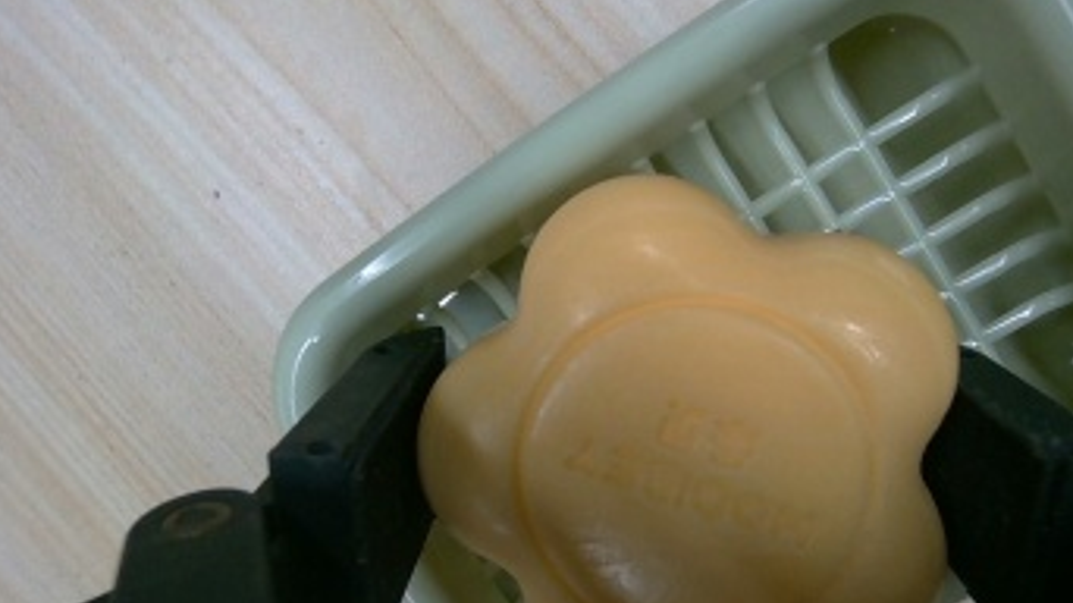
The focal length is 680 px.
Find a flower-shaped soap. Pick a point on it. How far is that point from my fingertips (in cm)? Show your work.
Where the fingertips would meet: pixel (658, 372), depth ≈ 11.2 cm
Flower-shaped soap: pixel (688, 441), depth ≈ 7.0 cm
Ahead = object depth - fingertip depth = 7.0 - 11.2 = -4.2 cm
Right of the fingertips ≈ 0.0 cm
Down from the fingertips ≈ 0.5 cm
Straight-line distance = √(ahead² + right² + down²) = √((-4.2)² + 0.0² + 0.5²) = 4.2 cm
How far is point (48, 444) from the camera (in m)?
0.141
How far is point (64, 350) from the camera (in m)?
0.138
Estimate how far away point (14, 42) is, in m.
0.129
